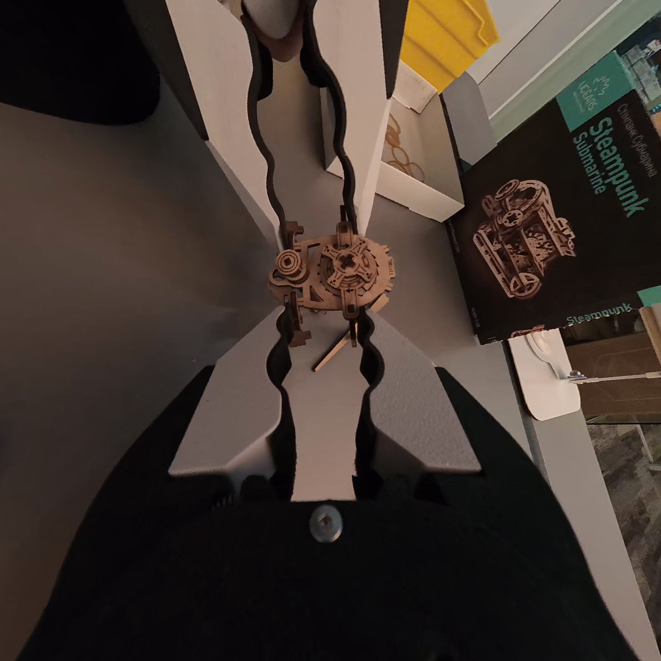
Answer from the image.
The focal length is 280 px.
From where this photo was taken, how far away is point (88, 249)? Around 0.146 meters
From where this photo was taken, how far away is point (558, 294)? Around 0.249 meters
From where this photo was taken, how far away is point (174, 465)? Around 0.064 meters
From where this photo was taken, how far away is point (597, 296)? Around 0.227 meters
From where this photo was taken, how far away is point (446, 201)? Around 0.307 meters
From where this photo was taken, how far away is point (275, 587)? Around 0.043 meters
